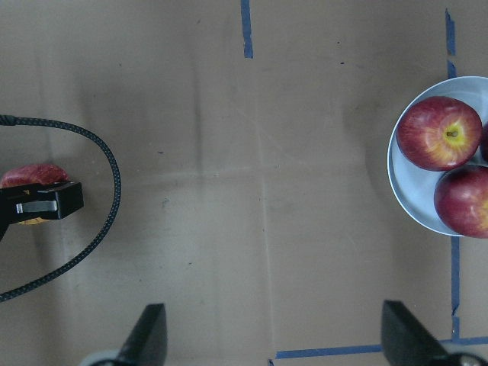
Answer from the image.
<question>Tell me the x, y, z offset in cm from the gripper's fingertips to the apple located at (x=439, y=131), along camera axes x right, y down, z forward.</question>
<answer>[18.0, -10.9, 19.0]</answer>
